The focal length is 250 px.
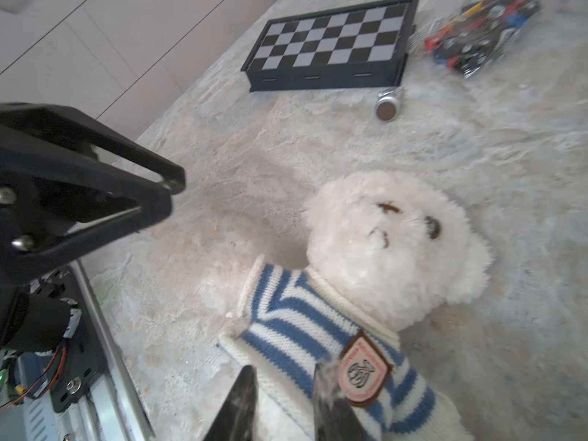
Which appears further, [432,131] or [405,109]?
[405,109]

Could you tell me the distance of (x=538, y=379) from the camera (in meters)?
0.187

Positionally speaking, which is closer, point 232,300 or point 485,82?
point 232,300

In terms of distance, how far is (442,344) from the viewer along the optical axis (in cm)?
21.1

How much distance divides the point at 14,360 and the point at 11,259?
13.96 inches

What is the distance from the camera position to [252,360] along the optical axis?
147 mm

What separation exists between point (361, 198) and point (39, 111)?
0.651 ft

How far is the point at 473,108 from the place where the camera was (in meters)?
0.311

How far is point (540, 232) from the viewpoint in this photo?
9.18 inches

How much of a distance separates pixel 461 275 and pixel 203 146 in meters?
0.398

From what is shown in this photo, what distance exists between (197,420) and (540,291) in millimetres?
325

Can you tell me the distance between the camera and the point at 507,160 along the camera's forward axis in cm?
27.2

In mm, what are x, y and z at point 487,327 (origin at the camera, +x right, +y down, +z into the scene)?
(158, 83, 209)

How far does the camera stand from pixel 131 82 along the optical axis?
512mm

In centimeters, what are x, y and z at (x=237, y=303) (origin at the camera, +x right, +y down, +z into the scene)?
(-4.3, 5.9, 18.1)

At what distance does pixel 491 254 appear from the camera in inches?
9.20

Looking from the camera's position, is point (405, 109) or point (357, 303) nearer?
point (357, 303)

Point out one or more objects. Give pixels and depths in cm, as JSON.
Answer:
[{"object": "blue-and-white striped shirt", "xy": [284, 317], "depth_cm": 16.5}]
